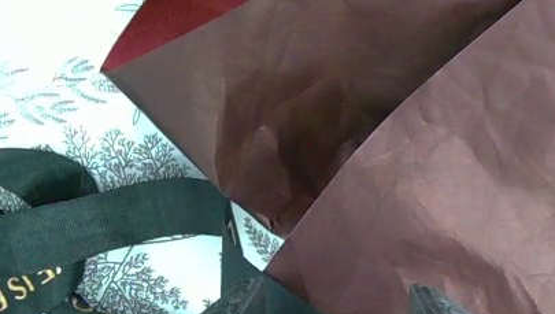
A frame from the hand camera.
1. Depth check: which is nearer the camera, pixel (156, 29) or pixel (498, 154)?
Pixel (498, 154).
2. Please report the distance between the lens and pixel (92, 183). Measure in inches. Round it.
10 inches.
3. If you measured straight from pixel (208, 248) to pixel (498, 154) with a ruler, what would you get (inches)? Round it.
5 inches.
4. Depth to pixel (208, 248), please. Measure in inches. Round it.
10 inches.
5. Measure pixel (193, 252) to pixel (156, 29), straight line. Measure in inches. Round it.
4 inches.
